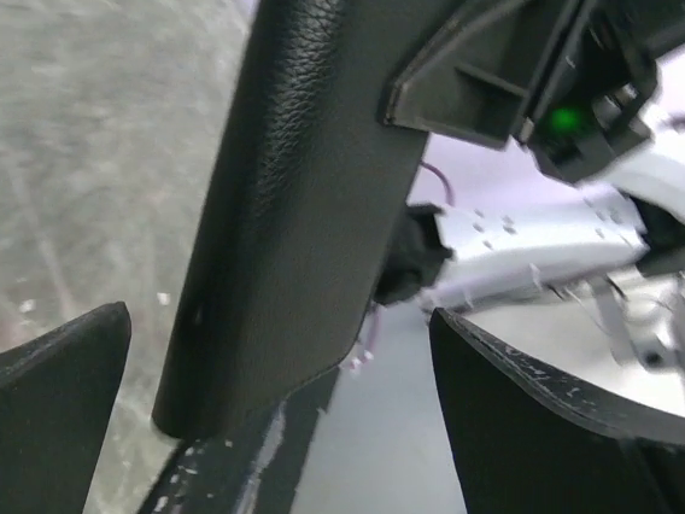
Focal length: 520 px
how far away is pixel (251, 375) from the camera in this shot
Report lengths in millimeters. Close to 160 millimetres.
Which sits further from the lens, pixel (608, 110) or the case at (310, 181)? Probably pixel (608, 110).
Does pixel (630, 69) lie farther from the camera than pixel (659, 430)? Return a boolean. true
